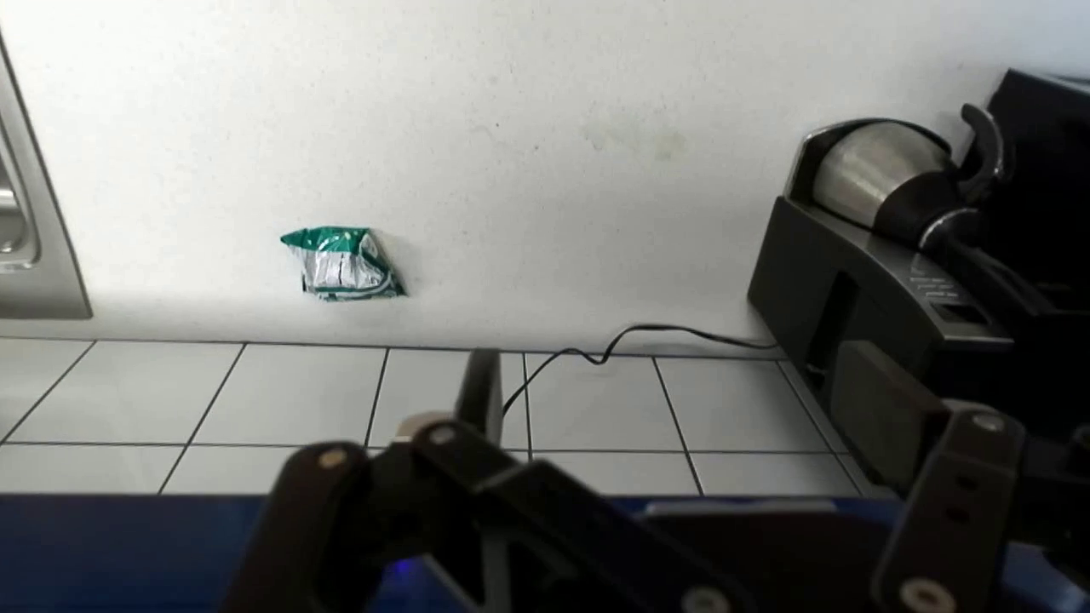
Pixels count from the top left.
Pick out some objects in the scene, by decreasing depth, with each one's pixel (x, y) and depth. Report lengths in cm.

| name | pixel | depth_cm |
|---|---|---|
| metal sink | [40, 277] | 82.1 |
| green and white packet | [340, 263] | 79.3 |
| black coffee maker | [874, 235] | 72.1 |

